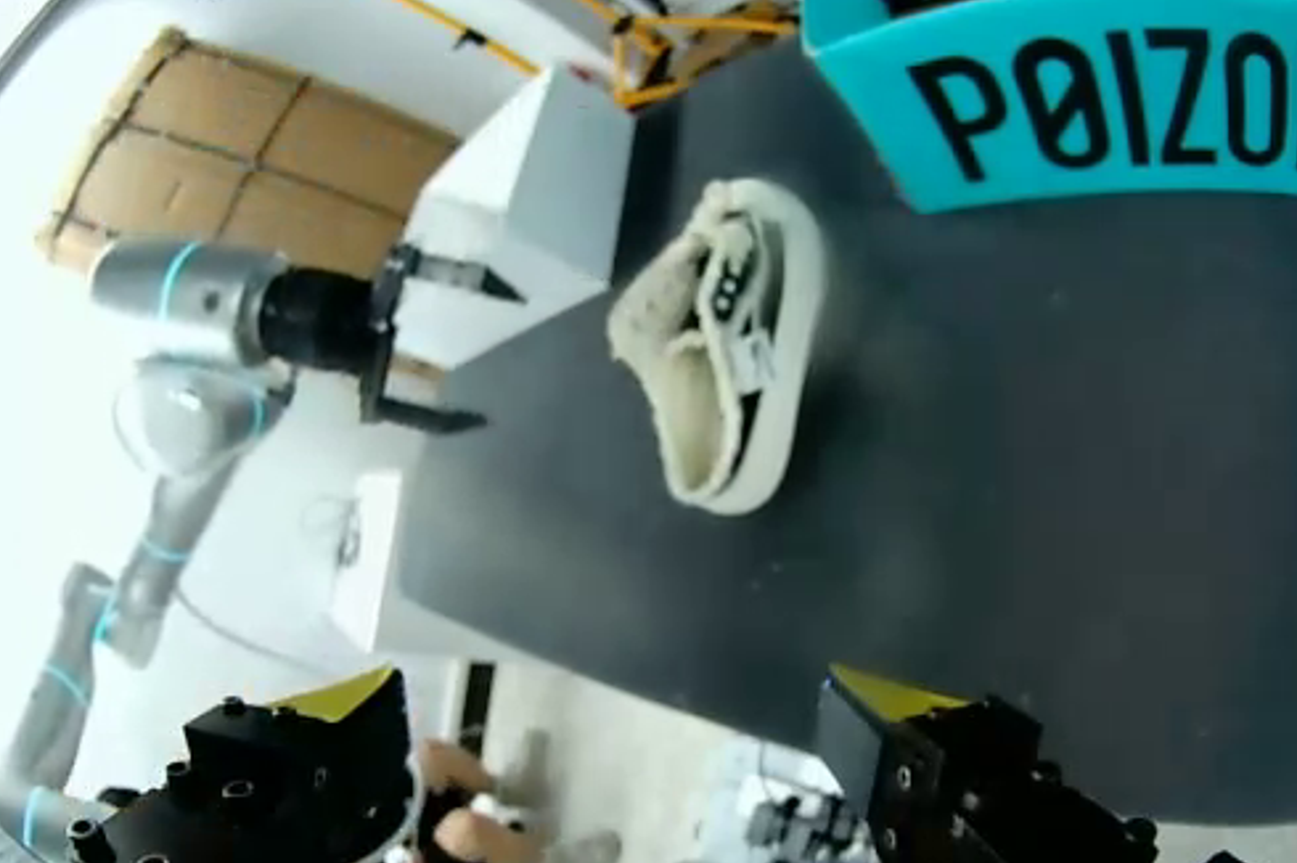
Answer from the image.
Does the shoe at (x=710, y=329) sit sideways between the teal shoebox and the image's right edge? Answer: no
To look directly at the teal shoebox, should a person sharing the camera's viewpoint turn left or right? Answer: right
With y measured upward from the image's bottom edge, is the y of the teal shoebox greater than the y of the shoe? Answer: yes
